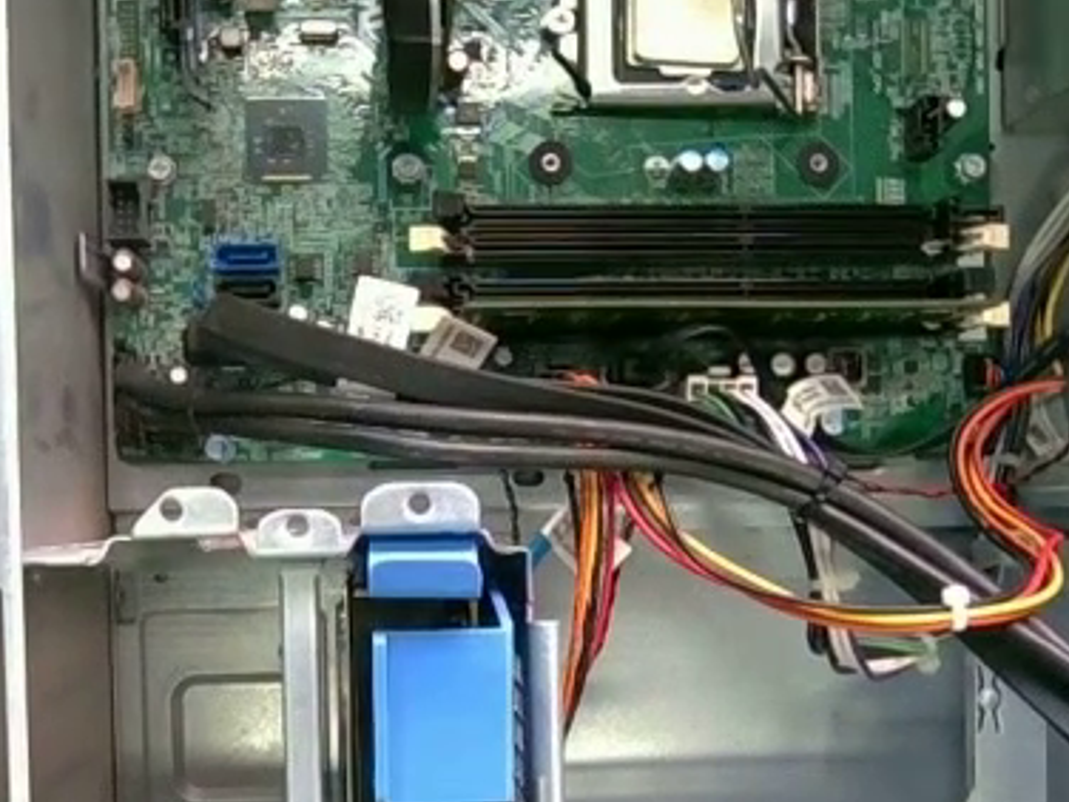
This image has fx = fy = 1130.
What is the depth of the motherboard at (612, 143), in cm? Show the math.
Real size ≈ 24.4 cm
Edge pixels: (103, 143), (987, 143)
Apparent size = 987 - 103 = 884 px
Distance from the camera = focal length * real size / apparent size = 1130 * 24.4 / 884 = 31.2 cm
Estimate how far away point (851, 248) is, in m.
0.303
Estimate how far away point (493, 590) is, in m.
0.180
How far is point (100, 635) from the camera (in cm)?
30.6
